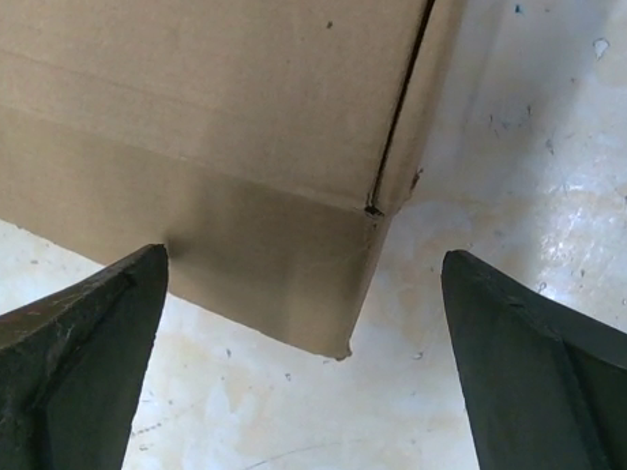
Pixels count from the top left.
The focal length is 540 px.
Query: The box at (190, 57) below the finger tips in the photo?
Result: no
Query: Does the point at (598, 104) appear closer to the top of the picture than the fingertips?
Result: yes
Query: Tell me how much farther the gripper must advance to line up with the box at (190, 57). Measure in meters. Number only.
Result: 0.040
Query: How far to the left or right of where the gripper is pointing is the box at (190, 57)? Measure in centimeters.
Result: left by 2.9
